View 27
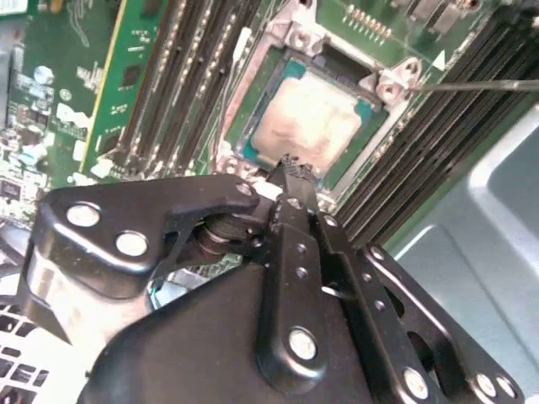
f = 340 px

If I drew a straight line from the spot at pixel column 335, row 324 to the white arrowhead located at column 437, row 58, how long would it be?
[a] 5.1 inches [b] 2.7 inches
a

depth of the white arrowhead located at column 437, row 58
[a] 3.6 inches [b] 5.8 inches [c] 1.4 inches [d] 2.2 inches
b

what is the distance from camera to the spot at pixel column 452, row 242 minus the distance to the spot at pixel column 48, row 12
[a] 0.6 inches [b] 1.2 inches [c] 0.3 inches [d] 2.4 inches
b

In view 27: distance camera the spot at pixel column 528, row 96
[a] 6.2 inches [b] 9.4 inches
a

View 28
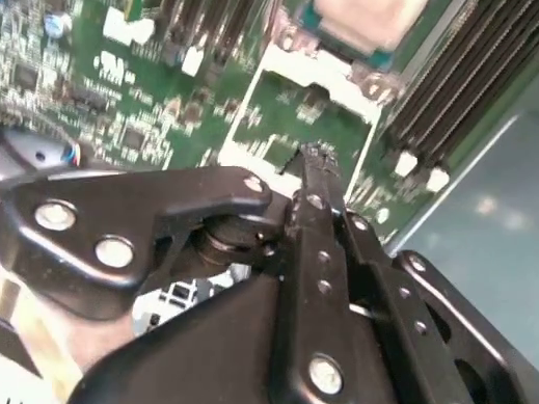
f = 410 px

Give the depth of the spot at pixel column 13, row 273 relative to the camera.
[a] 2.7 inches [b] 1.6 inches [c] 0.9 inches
a

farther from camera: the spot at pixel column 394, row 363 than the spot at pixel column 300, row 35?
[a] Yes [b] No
b

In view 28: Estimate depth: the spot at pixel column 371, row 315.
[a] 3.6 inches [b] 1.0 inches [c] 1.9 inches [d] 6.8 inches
a

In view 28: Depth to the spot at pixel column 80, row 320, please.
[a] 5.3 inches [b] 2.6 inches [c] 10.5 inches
b

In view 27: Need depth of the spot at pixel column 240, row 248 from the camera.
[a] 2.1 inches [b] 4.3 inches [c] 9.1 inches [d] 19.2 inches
b

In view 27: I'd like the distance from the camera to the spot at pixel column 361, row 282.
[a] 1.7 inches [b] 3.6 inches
b

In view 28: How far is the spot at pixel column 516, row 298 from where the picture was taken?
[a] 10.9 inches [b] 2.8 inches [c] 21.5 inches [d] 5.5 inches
a

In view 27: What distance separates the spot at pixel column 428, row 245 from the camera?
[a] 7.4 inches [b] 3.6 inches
a

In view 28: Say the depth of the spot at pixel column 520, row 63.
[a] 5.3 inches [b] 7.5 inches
b

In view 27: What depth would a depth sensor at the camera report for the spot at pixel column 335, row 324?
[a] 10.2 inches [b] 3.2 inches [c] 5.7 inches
b

